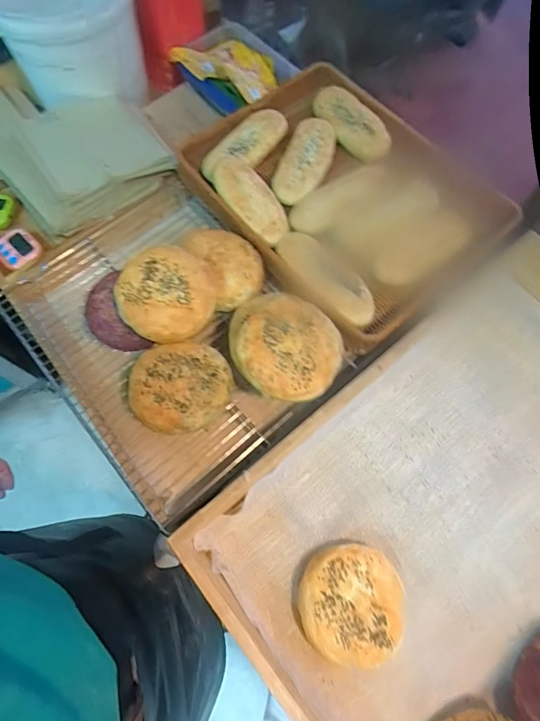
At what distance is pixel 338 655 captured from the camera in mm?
413

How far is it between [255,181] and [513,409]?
18.19 inches

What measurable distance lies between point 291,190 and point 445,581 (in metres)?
0.53

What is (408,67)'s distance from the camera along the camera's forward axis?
1.56m

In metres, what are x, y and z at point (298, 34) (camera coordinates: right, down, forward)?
(0.087, -0.985, 1.241)

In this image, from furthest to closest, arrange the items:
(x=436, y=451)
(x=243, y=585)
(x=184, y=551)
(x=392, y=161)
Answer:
(x=392, y=161) → (x=436, y=451) → (x=243, y=585) → (x=184, y=551)

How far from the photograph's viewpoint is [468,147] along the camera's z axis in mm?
1731

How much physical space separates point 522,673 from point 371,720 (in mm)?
163

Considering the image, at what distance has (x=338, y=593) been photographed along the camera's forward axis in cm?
43.1

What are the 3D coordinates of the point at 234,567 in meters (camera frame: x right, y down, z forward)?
(-0.041, 0.237, 0.471)

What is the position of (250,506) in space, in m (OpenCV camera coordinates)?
(-0.023, 0.177, 0.496)

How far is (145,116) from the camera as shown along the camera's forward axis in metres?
0.71

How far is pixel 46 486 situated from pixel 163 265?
3.637 feet

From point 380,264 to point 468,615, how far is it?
42.8 cm

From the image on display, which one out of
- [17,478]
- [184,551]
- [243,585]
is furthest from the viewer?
[17,478]

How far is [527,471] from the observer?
0.52 meters

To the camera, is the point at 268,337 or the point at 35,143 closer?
the point at 268,337

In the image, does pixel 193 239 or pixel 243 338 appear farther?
pixel 193 239

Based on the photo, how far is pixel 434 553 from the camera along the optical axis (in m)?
0.48

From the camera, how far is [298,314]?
0.46 metres

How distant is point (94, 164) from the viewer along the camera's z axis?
2.233ft

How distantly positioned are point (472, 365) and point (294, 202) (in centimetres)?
33.6

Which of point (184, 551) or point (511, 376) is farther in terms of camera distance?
point (511, 376)
